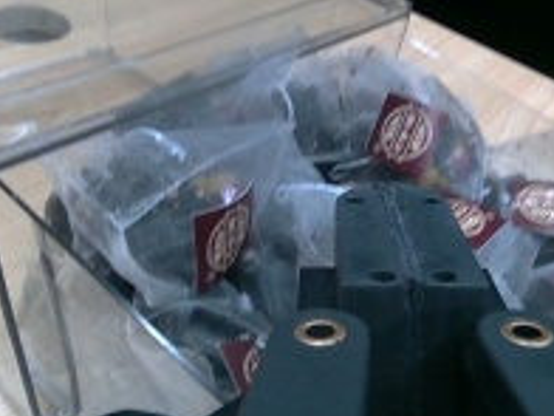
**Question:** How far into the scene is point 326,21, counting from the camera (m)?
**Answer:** 0.210m

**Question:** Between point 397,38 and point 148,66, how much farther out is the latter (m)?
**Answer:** 0.128m

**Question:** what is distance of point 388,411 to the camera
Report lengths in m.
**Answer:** 0.082m

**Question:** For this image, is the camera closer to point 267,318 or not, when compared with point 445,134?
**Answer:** yes

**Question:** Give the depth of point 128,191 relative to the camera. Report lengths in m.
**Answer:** 0.132m

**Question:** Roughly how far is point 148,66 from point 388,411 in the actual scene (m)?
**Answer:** 0.294m

